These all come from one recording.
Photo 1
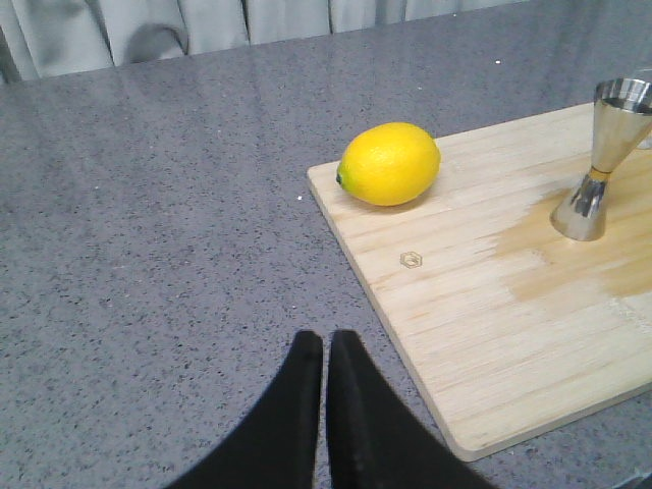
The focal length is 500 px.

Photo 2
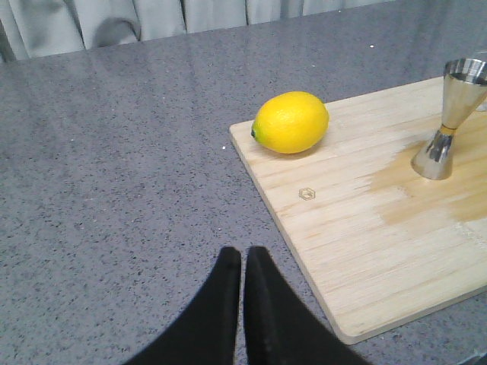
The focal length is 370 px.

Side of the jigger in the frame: right.
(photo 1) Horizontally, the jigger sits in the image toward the right.
